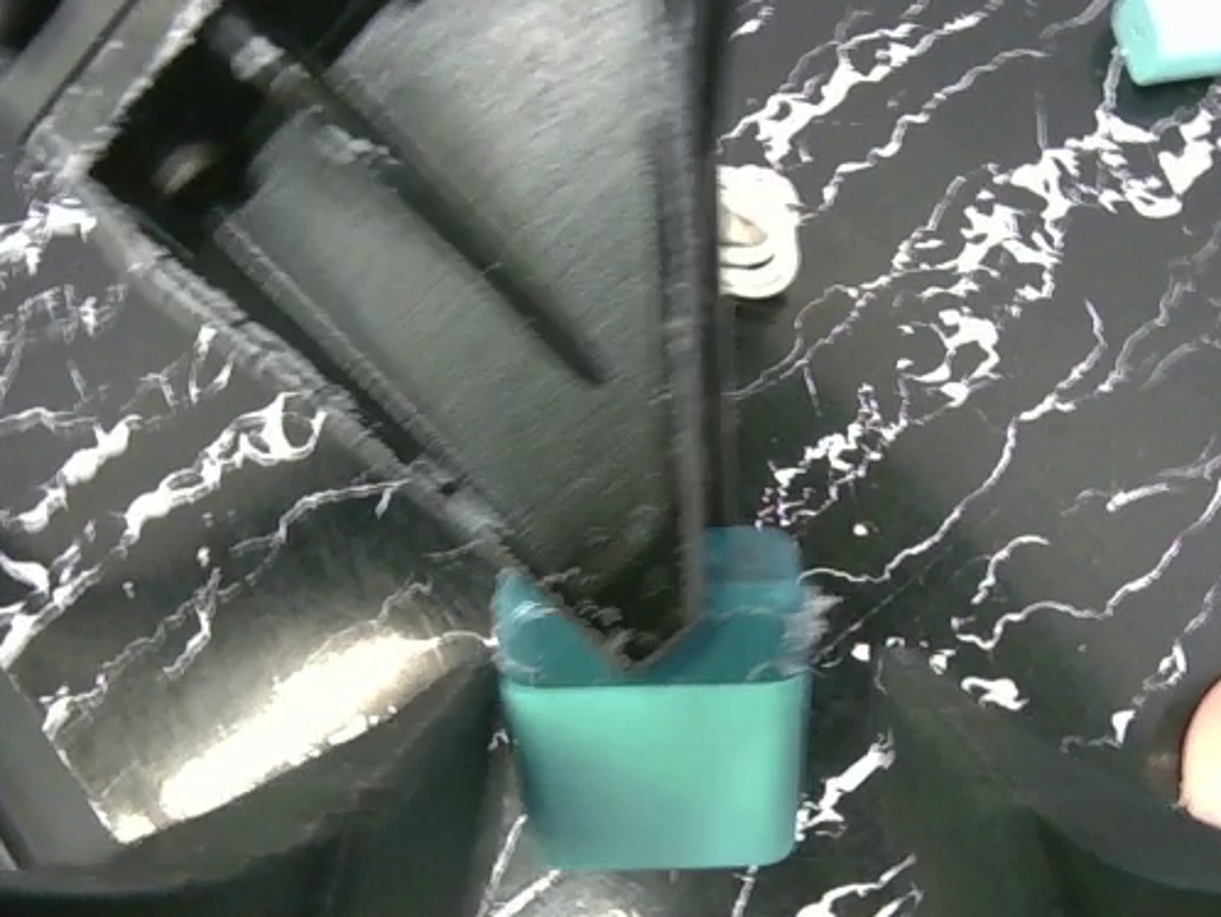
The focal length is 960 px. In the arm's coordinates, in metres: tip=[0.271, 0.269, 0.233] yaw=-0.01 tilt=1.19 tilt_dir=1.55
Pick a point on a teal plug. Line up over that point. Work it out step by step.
Teal plug: pixel (668, 763)
Going straight down, the gripper lands at: (689, 672)
Error right in the image ≈ -0.004 m
Error up in the image ≈ -0.015 m
Image right, in the arm's axes = (cos(yaw), sin(yaw)) = (cos(-0.01), sin(-0.01)) = (1.000, -0.010)
Image up, in the arm's axes = (-sin(yaw), cos(yaw)) = (0.010, 1.000)
Move = error right × image right + error up × image up = -0.004 × (1.000, -0.010) + (-0.015) × (0.010, 1.000) = (-0.004, -0.015) m
Goal = tip + move = (0.271, 0.269) + (-0.004, -0.015) = (0.267, 0.254) m
Distance to move = √((-0.004)² + (-0.015)²) = 0.016 m
Lined up to begin with (within 0.02 m)? 0.016 < 0.02, so yes
